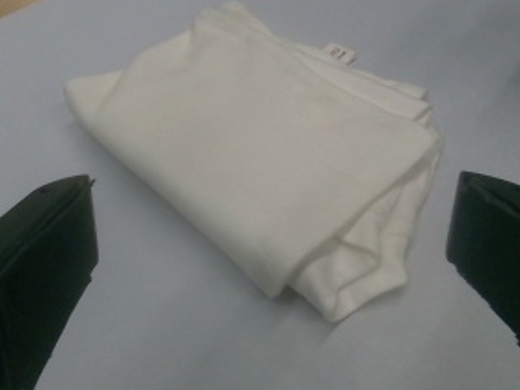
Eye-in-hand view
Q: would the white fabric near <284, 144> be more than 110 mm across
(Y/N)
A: Y
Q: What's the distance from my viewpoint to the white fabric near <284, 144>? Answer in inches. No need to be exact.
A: That's 8 in.
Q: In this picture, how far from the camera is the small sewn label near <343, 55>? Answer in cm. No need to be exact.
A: Approximately 28 cm.
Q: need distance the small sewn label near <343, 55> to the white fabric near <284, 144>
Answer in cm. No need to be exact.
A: Roughly 12 cm in a straight line.
